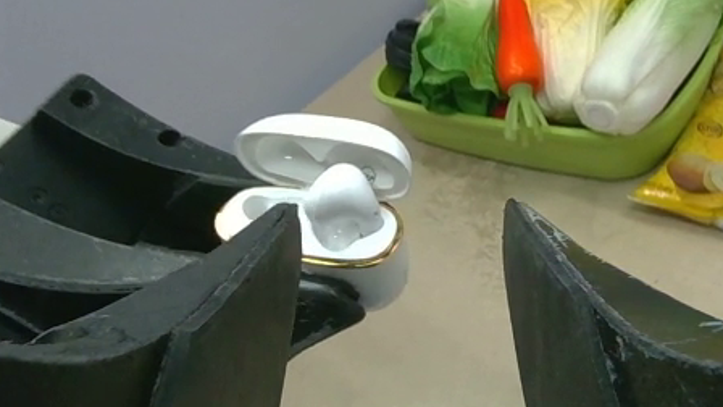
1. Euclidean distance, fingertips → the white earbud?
1.8 cm.
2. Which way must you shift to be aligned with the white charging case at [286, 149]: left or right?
Left.
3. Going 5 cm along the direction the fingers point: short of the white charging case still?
No.
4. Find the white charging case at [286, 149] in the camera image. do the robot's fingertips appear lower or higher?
Lower.
